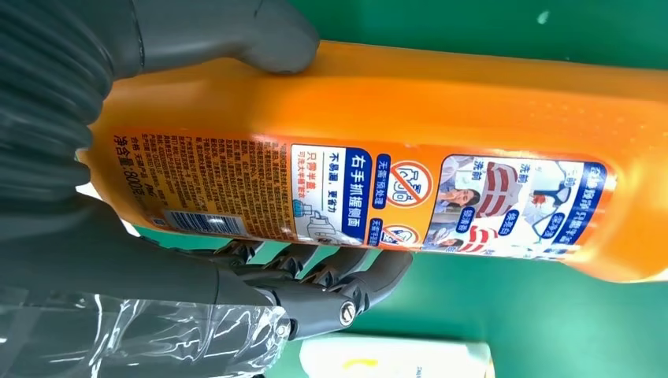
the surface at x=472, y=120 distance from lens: 11.3 cm.
